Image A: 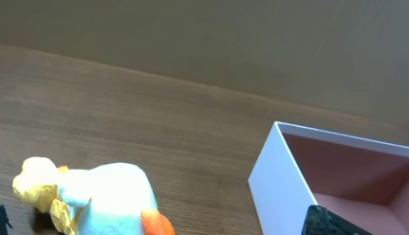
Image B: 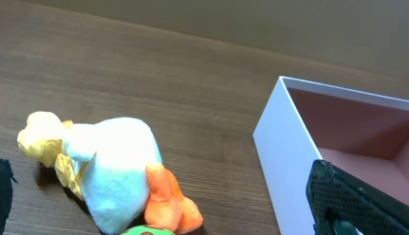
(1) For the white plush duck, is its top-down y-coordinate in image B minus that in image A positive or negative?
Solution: Negative.
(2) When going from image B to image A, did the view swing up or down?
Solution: Up.
